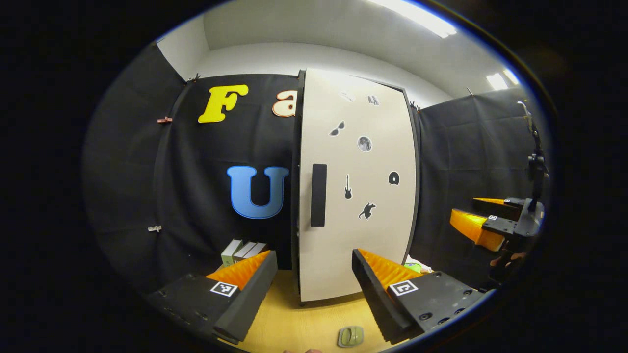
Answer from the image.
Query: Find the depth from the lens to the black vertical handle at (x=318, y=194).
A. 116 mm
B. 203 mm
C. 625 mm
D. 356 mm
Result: D. 356 mm
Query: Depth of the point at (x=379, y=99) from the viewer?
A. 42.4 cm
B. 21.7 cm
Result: A. 42.4 cm
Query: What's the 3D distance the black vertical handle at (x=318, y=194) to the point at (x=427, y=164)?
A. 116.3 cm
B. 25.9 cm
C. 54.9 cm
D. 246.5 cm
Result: A. 116.3 cm
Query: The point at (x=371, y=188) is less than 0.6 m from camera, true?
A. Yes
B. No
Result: A. Yes
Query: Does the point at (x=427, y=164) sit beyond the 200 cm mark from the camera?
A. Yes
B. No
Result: B. No
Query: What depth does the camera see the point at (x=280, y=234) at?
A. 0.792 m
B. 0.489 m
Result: A. 0.792 m
